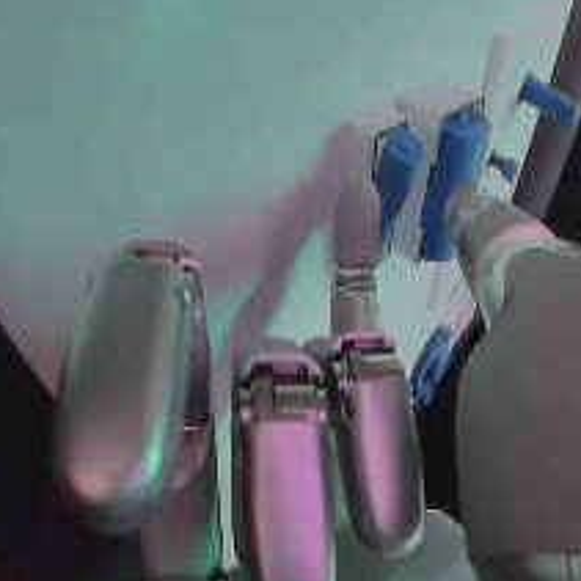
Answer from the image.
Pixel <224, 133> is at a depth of 0.098m.
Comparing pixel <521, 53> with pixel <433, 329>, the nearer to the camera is pixel <521, 53>.
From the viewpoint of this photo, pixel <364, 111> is 0.129m away.
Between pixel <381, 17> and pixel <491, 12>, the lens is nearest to pixel <381, 17>.
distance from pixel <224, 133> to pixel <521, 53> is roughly 0.208m
